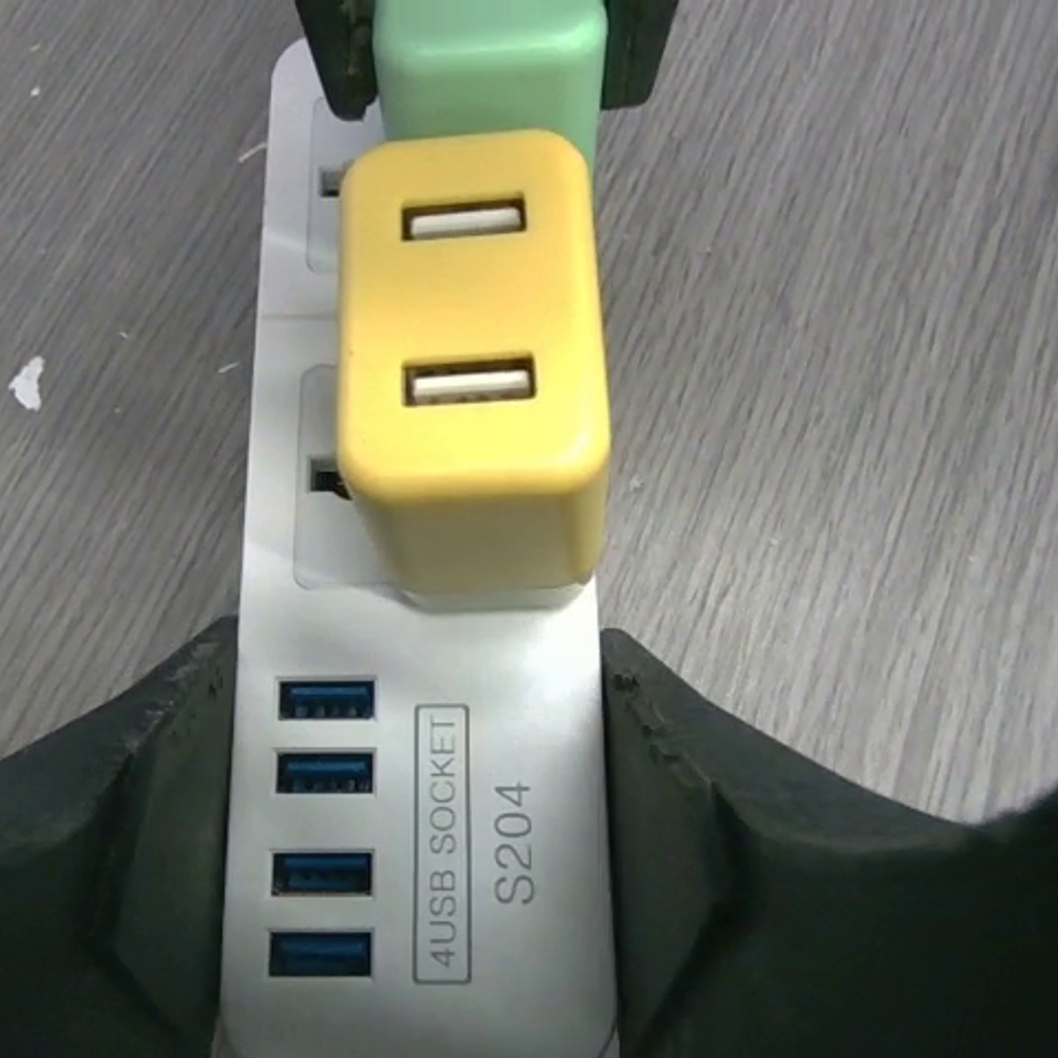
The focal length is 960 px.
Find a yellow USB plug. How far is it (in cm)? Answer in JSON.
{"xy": [470, 314], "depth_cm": 9.0}
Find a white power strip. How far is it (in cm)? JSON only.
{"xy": [417, 946], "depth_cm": 11.2}
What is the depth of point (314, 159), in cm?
14.9
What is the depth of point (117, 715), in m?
0.104
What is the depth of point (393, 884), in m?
0.115
